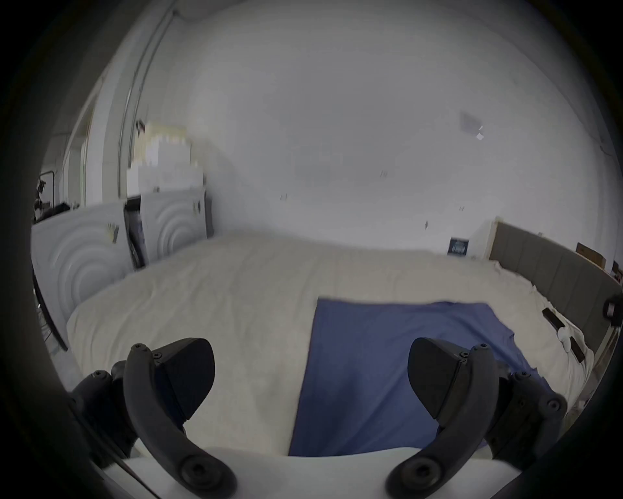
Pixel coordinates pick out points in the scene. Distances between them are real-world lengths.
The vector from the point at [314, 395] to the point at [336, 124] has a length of 1297mm.
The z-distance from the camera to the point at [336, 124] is 991mm.
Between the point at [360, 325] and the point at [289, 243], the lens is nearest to the point at [360, 325].
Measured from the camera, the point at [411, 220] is 1088mm away.
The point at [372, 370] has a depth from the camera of 321mm.
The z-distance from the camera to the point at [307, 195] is 1176mm.
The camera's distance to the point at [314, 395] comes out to 268mm.
